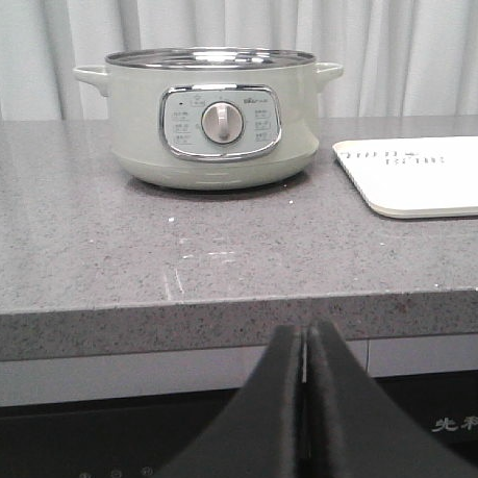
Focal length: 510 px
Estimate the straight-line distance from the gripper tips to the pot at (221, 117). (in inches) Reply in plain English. That's about 15.8 inches.
